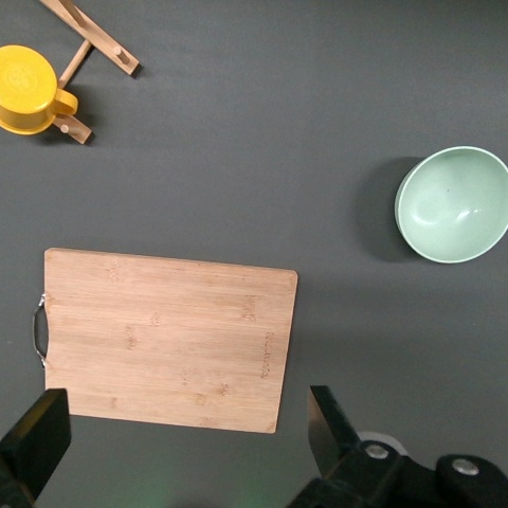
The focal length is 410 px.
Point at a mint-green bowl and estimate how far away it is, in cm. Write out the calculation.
Pixel: (456, 203)
Edges: (428, 157), (485, 252)
Size in pixels = √((485 − 428)² + (252 − 157)²) = 111 px
Physical size ≈ 13.2 cm
Depth = focal length × physical size ÷ size in pixels = 410 × 13.2 ÷ 111 = 48.8 cm
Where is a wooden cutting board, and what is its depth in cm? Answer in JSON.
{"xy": [165, 338], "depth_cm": 56.0}
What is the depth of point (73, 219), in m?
0.538
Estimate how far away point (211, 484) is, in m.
0.620
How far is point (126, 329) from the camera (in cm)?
55.9
